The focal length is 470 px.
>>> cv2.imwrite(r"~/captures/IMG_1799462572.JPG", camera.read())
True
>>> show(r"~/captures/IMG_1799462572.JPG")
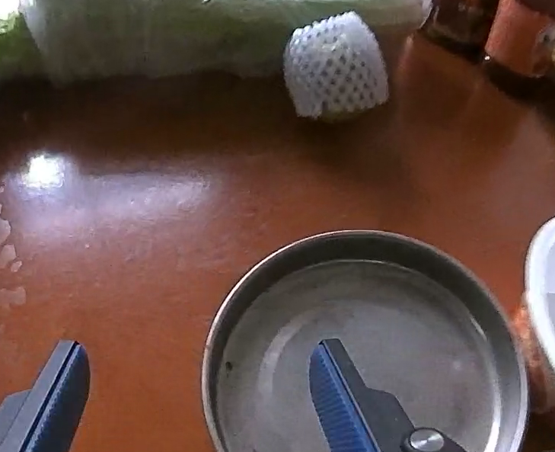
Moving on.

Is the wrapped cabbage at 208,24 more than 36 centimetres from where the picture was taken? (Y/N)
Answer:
N
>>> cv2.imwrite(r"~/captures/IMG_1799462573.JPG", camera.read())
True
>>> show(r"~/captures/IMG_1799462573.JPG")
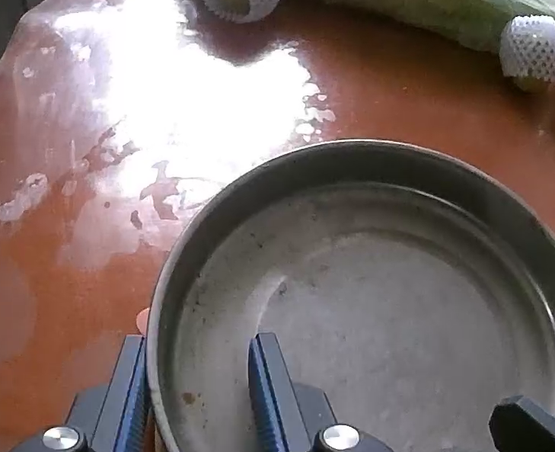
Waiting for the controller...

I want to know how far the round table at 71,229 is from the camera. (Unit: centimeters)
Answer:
19.1
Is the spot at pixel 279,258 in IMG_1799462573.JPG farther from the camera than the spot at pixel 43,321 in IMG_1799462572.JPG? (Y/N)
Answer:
N
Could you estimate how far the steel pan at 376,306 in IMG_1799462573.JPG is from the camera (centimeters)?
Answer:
14.7
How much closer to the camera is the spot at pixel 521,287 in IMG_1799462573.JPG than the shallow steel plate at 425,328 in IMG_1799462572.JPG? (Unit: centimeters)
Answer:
5.9
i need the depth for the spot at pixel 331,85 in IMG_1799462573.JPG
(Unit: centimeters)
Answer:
30.2
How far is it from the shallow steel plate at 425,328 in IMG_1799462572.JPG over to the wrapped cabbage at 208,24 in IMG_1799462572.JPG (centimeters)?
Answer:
21.5
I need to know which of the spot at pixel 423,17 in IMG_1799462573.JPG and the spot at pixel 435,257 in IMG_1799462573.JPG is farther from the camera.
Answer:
spot at pixel 423,17 in IMG_1799462573.JPG
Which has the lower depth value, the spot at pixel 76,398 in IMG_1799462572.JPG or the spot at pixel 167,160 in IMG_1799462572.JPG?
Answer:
spot at pixel 76,398 in IMG_1799462572.JPG
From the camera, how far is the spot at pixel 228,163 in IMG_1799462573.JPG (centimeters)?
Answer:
23.6
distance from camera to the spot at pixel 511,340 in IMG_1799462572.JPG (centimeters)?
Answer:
18.7
